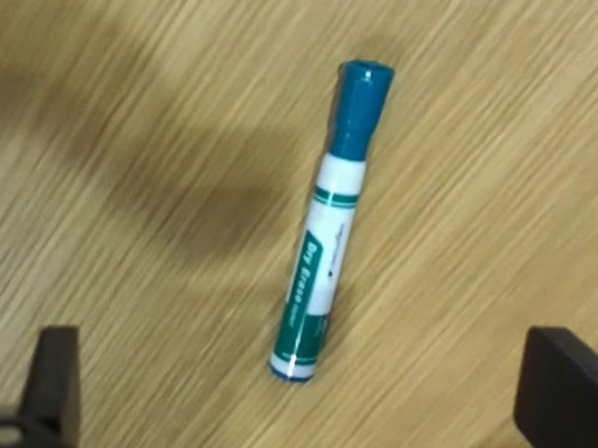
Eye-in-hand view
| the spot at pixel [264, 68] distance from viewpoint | 304 millimeters |
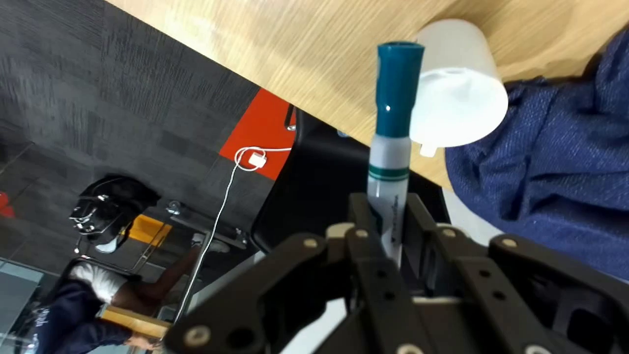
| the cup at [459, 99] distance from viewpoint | 304 millimeters |
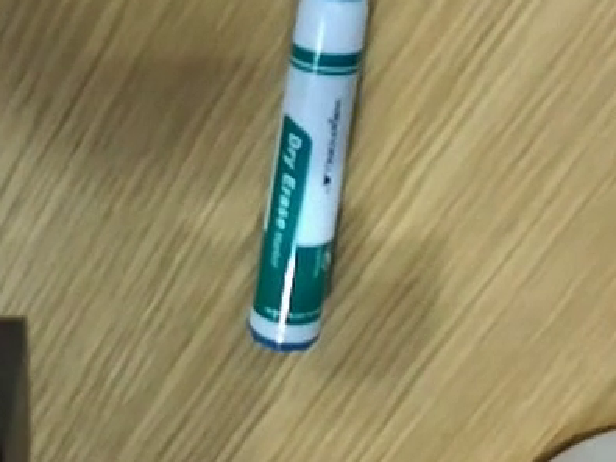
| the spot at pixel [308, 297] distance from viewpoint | 296 millimeters |
